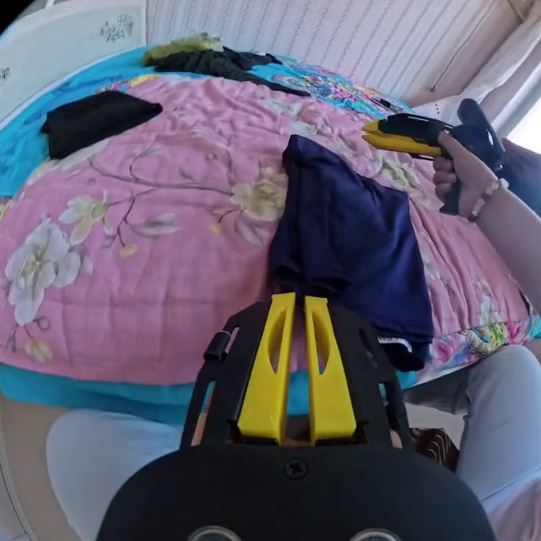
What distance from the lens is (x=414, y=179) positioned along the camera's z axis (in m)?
0.483

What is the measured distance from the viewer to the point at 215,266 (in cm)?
22.4

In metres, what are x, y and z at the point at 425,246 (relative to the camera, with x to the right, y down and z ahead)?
(0.273, -0.050, 0.333)

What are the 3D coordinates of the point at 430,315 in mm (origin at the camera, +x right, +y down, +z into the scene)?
(205, 55, 234)

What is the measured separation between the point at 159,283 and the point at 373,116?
1.012 meters

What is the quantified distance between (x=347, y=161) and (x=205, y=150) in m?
0.288

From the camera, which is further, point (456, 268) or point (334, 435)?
point (456, 268)

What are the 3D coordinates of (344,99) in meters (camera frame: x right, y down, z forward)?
(0.286, -0.751, 0.772)

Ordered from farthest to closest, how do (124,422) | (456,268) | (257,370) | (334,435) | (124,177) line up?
(456,268)
(124,177)
(124,422)
(257,370)
(334,435)

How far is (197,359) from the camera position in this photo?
0.184m

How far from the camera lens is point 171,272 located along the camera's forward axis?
0.210m

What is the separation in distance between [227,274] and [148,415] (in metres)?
0.171

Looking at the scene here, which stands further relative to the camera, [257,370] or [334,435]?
[257,370]

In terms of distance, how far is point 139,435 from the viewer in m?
0.159

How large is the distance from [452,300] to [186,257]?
0.391m

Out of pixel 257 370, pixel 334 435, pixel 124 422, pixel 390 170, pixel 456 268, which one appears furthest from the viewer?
pixel 390 170

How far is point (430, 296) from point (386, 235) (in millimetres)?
114

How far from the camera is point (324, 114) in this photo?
0.535 m

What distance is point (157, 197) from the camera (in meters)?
0.250

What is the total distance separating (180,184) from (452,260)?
47.5 cm

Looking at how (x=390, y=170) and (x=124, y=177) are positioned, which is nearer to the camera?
(x=124, y=177)

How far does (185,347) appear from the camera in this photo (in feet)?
0.606

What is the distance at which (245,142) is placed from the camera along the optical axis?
1.172ft
